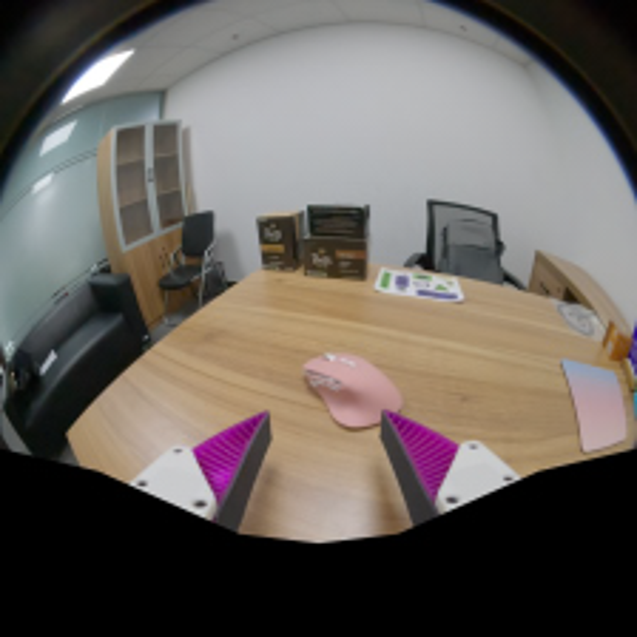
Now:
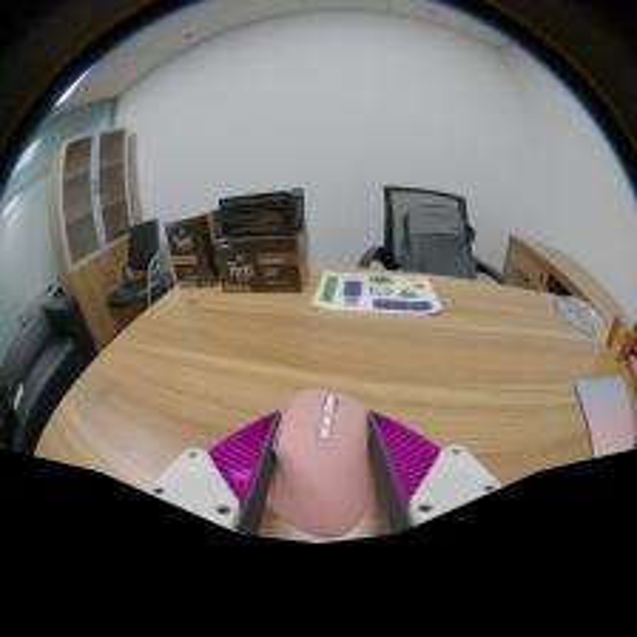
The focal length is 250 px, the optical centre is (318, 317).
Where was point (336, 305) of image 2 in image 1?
[391, 290]
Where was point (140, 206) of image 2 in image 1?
[194, 197]
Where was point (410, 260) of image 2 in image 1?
[447, 267]
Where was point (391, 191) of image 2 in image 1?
[433, 205]
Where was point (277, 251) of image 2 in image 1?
[350, 249]
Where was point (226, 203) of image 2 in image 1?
[313, 209]
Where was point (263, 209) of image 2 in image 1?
[342, 217]
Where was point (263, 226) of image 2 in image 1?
[341, 229]
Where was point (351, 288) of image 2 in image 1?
[401, 280]
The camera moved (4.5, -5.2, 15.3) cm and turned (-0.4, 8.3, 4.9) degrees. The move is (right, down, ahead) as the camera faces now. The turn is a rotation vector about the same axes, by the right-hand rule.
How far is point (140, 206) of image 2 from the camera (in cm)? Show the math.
In image 1: (194, 197)
Lens distortion: too large to triangulate
Estimated depth ≈ 167.3 cm
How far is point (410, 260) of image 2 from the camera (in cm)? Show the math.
In image 1: (447, 267)
Lens distortion: too large to triangulate
Estimated depth ≈ 94.0 cm
